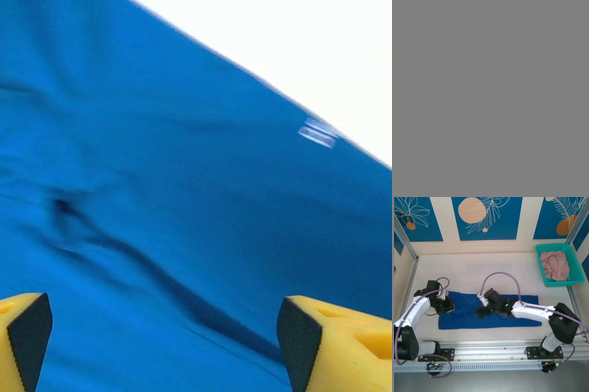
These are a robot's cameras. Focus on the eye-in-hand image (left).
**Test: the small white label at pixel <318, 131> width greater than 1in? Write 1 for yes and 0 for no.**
0

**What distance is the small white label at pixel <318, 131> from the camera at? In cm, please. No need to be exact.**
19cm

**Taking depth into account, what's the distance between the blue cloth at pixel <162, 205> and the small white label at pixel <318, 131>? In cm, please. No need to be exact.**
11cm

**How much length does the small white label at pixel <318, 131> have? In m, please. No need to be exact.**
0.02m

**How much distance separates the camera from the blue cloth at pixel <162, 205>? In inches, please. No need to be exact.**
8in

